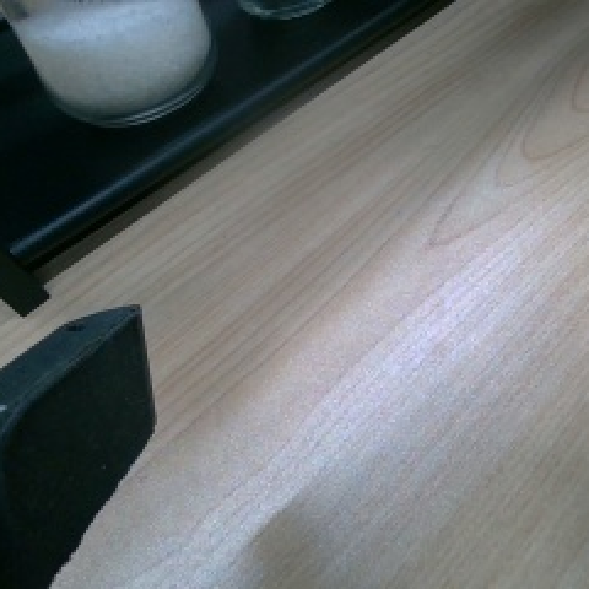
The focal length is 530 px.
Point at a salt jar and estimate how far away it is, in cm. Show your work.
Pixel: (121, 52)
Endpoints: (33, 63), (212, 63)
Size in pixels = 212 − 33 = 179 px
Actual size ≈ 6.1 cm
Depth = focal length × actual size / size in pixels = 530 × 6.1 / 179 = 18.1 cm
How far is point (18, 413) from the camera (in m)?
0.061
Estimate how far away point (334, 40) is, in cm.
20.9
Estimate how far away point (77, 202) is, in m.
0.171
